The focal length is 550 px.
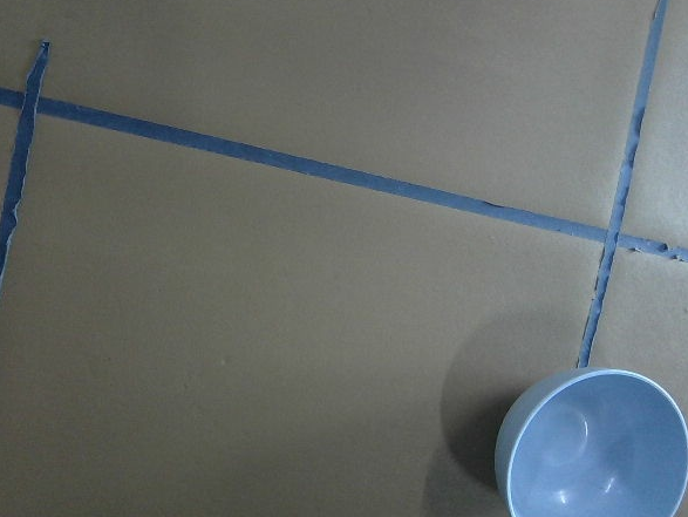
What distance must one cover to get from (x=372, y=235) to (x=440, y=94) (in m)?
0.107

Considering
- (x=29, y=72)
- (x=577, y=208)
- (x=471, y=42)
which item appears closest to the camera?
(x=29, y=72)

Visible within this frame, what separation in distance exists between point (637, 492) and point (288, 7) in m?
0.406

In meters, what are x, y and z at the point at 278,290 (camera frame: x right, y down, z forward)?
(-0.043, 0.021, 0.359)

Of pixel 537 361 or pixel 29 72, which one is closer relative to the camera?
pixel 29 72

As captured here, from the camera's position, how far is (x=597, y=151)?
0.401 meters

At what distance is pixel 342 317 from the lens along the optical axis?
369 mm

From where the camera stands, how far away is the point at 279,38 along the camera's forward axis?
347 mm

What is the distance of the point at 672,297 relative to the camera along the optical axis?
0.424m

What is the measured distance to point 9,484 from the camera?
1.089 ft

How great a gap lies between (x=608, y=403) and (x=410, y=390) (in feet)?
0.456

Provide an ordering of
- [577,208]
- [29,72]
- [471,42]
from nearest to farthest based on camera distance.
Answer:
1. [29,72]
2. [471,42]
3. [577,208]

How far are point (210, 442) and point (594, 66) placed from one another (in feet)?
1.231

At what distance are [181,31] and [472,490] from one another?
37.1 centimetres

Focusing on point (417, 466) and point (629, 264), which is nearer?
point (417, 466)

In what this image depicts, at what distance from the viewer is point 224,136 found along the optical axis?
1.131ft

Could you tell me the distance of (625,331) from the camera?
417 millimetres

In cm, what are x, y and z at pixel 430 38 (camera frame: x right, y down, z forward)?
(5.8, -14.9, 36.8)

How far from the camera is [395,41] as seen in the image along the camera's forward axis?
0.363 metres

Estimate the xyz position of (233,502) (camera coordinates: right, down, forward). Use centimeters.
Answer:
(-7.3, 16.2, 36.2)

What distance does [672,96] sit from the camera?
1.347 feet

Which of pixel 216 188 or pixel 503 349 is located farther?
pixel 503 349

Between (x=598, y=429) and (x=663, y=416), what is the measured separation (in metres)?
0.045
